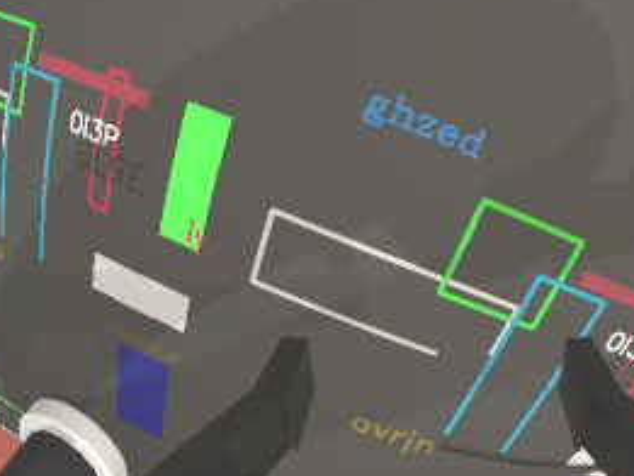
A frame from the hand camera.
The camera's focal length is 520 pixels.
Operator: Between the point at (71, 343) and the point at (93, 205), which is nearer the lens?
Robot: point at (93, 205)
Operator: Between the point at (146, 433) and the point at (304, 217), which is nearer the lens?
Robot: point at (304, 217)
Operator: Between the point at (428, 389) and the point at (227, 27), which is nearer the lens?
Robot: point at (227, 27)
